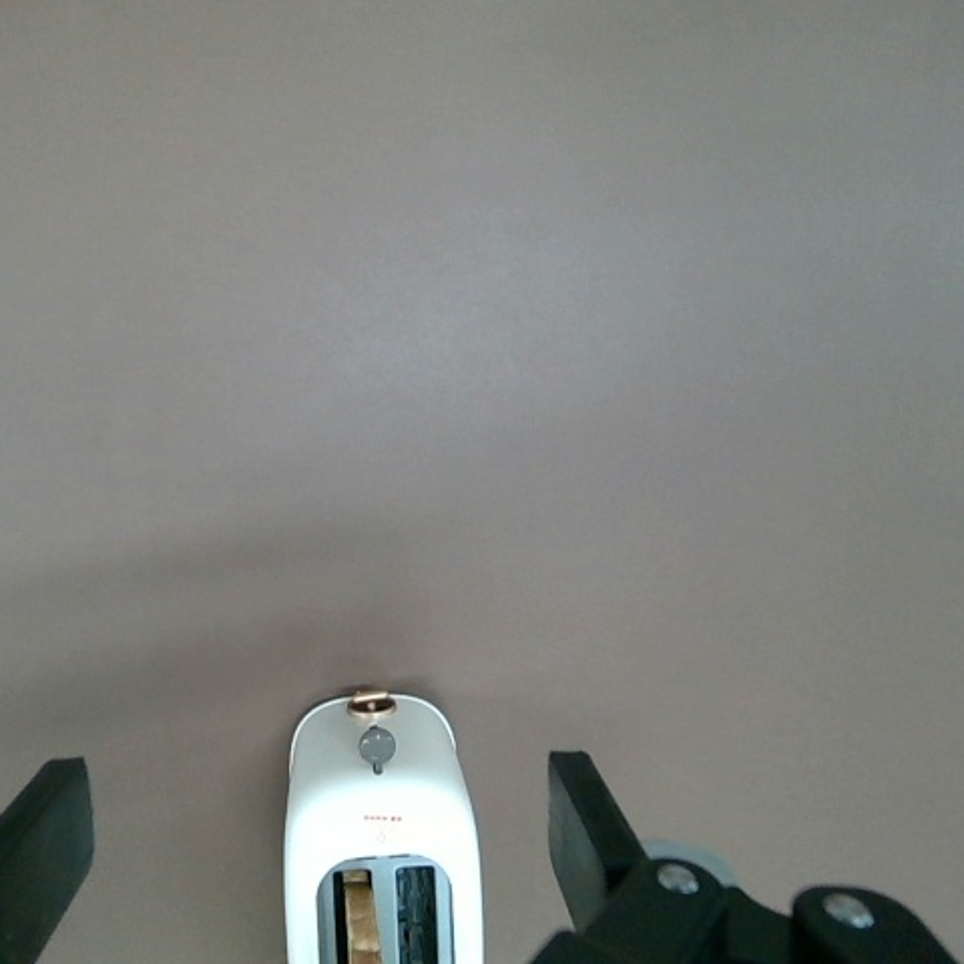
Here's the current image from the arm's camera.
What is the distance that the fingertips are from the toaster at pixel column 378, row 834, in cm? 38.1 cm in a straight line.
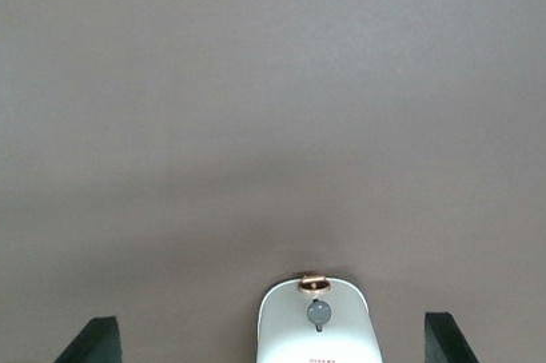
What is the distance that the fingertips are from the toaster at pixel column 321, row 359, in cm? 37.9 cm in a straight line.
